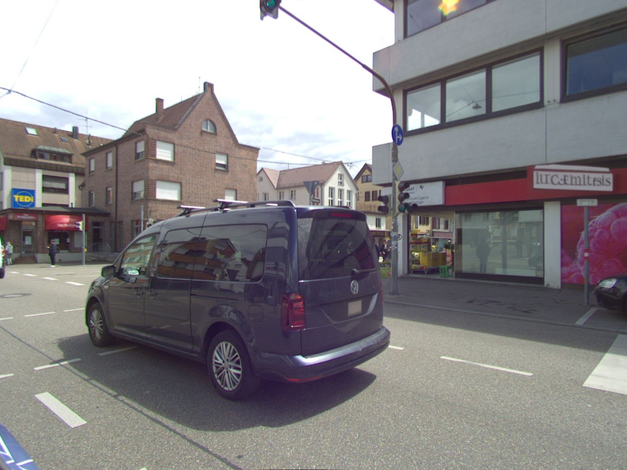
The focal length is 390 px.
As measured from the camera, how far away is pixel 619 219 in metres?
10.6

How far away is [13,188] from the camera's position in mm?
40203

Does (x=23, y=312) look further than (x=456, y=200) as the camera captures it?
No

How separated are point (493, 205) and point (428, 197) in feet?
7.07

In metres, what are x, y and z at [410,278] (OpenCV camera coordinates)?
(0.80, 0.35, 3.26)

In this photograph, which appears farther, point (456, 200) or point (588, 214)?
point (456, 200)

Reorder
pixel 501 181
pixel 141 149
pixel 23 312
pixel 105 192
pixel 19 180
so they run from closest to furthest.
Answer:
pixel 23 312 < pixel 501 181 < pixel 141 149 < pixel 105 192 < pixel 19 180

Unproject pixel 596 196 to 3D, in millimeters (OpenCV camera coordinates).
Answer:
(6478, -864, 9126)

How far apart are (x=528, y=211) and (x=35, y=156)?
48728 mm

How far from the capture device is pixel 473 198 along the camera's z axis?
1291 centimetres

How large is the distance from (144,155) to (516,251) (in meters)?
25.6

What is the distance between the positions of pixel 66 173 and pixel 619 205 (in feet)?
163

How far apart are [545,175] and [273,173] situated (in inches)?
1553

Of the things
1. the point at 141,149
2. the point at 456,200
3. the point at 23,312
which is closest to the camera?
the point at 23,312

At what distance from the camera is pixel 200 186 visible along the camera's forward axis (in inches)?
1247

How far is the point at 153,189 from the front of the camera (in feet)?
93.8

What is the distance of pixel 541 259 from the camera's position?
40.0 ft

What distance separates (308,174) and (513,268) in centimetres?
3408

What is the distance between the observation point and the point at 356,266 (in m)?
2.91

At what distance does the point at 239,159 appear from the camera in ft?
114

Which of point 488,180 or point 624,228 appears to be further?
point 488,180

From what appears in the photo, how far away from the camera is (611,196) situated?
10.7 m

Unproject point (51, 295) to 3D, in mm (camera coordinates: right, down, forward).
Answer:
(-7444, 1679, 10931)
